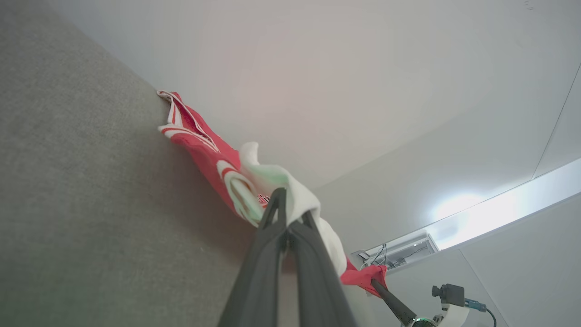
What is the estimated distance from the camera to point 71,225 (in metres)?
0.126

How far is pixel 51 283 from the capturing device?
10.6 centimetres

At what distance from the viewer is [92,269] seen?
123mm

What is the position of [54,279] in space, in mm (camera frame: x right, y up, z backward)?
(-122, -63, -108)

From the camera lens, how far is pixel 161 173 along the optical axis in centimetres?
20.7

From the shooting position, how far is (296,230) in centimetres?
7.7

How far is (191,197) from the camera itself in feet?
0.733

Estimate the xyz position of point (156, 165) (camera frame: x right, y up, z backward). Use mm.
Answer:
(-124, -8, -206)

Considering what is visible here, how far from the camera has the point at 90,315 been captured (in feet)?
0.366

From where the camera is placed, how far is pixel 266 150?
0.563 metres

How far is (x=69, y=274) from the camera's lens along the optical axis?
113 millimetres

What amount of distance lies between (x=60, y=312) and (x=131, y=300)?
0.117ft

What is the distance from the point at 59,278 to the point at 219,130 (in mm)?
405

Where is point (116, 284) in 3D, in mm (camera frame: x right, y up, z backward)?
(-104, -77, -130)
